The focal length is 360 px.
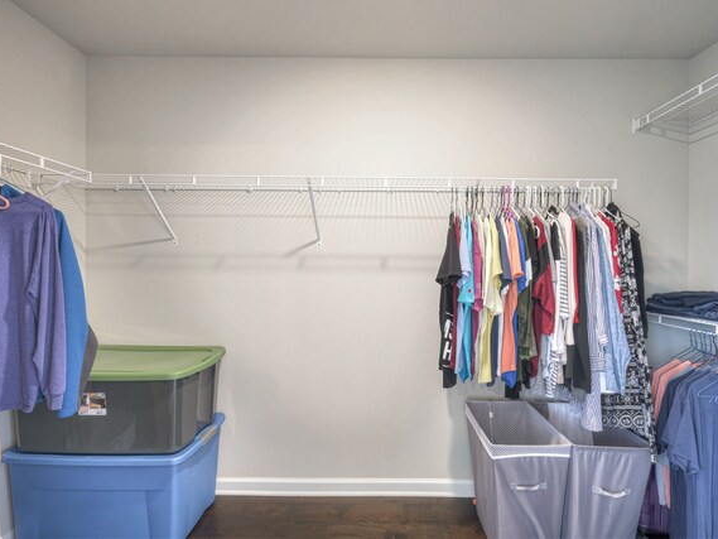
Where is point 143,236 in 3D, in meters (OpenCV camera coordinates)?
(-1.28, -0.20, 2.21)

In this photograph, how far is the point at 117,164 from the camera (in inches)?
87.3

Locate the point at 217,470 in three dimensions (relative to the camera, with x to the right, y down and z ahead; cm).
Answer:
(-83, 119, 217)

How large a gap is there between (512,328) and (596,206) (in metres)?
0.93

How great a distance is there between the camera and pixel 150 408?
1.69m

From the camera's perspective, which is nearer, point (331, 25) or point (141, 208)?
point (331, 25)

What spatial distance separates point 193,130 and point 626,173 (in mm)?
2570

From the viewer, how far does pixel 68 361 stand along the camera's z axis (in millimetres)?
1392

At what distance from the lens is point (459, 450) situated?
2090mm

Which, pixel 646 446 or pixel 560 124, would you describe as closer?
pixel 646 446

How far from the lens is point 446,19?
1.78 meters

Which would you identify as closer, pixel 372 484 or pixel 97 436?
pixel 97 436

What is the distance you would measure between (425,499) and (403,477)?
6.6 inches

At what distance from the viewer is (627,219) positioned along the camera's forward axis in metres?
2.03

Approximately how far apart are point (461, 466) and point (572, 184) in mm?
1770

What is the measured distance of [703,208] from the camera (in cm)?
192

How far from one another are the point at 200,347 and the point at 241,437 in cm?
59

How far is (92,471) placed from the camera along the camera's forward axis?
66.7 inches

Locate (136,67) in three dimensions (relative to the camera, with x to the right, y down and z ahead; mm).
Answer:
(-1316, -1202, 2207)

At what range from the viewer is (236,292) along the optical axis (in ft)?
7.15

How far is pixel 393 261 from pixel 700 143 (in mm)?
1863
